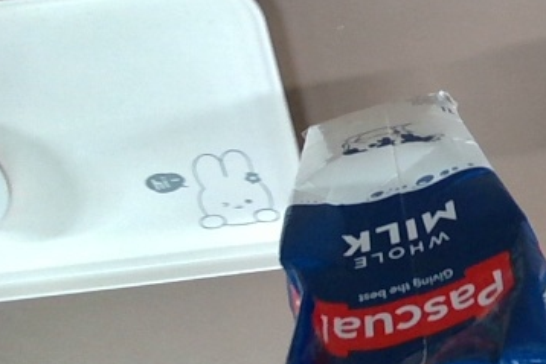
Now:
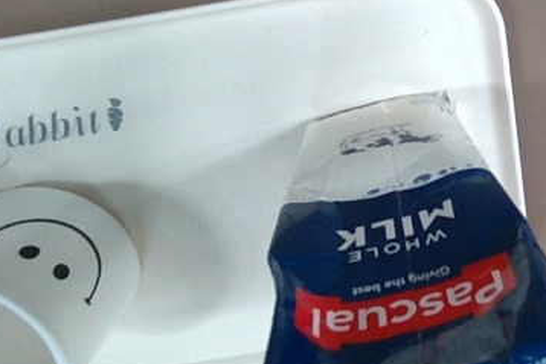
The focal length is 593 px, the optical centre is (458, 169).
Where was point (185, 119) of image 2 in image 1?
[33, 79]
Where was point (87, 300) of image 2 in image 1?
out of view
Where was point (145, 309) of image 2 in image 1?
[17, 223]
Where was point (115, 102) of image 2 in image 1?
out of view
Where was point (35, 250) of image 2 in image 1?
out of view
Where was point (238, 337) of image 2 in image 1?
[93, 248]
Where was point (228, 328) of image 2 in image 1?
[84, 240]
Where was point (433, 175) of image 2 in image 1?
moved
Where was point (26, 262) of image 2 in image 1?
out of view
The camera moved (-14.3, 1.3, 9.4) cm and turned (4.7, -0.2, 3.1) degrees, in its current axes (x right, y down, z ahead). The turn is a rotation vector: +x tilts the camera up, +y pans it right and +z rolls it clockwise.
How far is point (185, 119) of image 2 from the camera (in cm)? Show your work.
In image 1: (33, 79)
Lens distortion: too large to triangulate
Depth by eye ≈ 29.0 cm
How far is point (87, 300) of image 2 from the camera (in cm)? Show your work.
In image 1: out of view, so can't triangulate
Depth by eye ≈ 27.2 cm
